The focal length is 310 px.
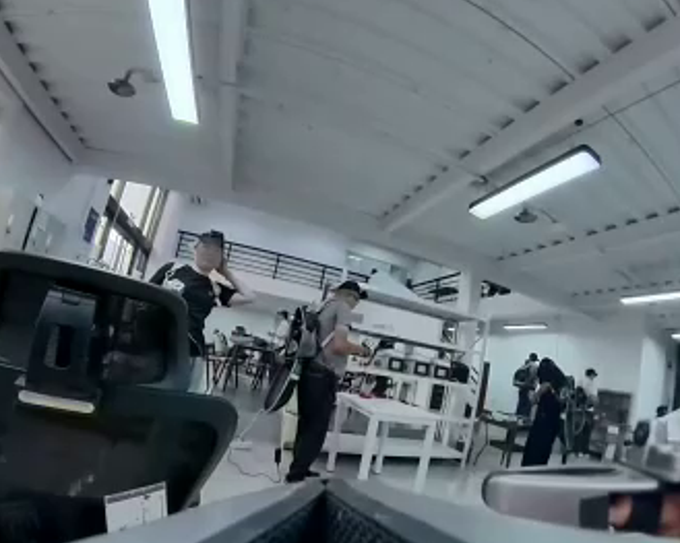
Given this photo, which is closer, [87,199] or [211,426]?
[211,426]

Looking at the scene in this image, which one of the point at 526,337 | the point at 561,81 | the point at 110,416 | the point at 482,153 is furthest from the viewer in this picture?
the point at 526,337

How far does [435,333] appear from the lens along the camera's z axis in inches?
171.25

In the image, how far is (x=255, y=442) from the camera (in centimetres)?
282.6

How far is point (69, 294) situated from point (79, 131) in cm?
402.2

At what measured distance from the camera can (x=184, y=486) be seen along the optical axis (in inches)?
15.86

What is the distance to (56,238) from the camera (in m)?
2.464

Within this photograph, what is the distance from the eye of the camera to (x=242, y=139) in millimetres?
2979

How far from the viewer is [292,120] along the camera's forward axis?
2.669m

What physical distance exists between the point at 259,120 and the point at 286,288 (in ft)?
8.873

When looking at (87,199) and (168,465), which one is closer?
(168,465)

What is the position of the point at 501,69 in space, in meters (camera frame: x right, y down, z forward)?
(1.041, -1.335, 1.807)

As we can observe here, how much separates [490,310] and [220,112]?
464.6 cm

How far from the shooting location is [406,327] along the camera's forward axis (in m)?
4.266

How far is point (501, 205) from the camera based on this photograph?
2614 mm

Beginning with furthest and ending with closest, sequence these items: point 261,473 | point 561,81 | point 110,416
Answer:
point 261,473, point 561,81, point 110,416

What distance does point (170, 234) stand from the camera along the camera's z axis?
4.757 metres

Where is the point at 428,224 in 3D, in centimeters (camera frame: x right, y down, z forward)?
(113.8, -62.5, 401.5)

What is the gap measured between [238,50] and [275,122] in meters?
0.886

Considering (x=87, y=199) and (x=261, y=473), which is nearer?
(x=261, y=473)

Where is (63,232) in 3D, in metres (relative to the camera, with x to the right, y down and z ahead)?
(-2.819, -0.524, 2.559)

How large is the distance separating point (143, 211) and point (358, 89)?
4.586 meters

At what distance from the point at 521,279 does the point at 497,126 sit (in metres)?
3.068
